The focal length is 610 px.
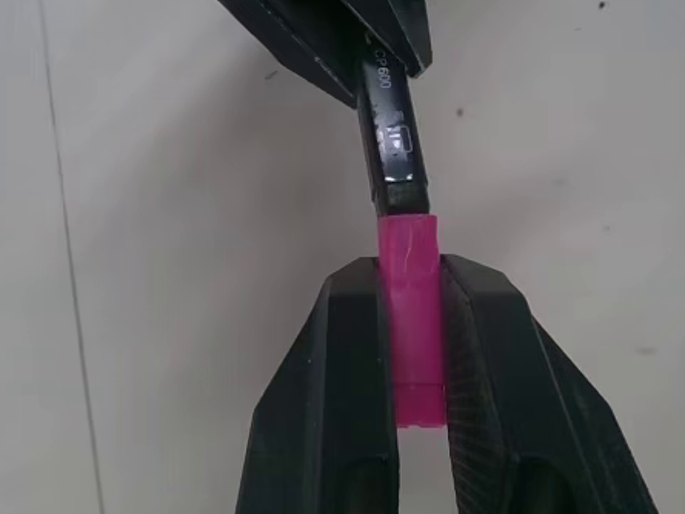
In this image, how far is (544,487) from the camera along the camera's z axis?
0.061 metres

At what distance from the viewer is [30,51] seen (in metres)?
0.345

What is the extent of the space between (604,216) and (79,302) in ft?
0.695

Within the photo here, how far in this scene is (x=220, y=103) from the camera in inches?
8.97

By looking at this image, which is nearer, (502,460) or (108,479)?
(502,460)

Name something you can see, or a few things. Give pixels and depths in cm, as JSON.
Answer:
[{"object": "pink cap", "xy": [411, 314], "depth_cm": 9.1}]

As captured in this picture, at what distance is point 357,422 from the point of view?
0.063m

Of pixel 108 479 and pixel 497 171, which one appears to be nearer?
pixel 497 171

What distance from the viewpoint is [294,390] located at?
7.1cm

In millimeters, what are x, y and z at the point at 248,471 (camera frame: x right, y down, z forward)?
(-10, 22, 63)

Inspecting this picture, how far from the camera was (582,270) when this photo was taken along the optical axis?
0.141 meters

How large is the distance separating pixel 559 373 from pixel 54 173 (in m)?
0.286

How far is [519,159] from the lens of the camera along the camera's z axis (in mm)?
155

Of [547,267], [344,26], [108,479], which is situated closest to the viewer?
[344,26]

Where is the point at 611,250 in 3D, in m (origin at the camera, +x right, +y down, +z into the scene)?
(0.062, -0.002, 0.138)

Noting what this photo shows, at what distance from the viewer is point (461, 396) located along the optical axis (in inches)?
3.10

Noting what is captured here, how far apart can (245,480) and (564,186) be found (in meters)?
0.114

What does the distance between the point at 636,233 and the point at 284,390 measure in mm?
100
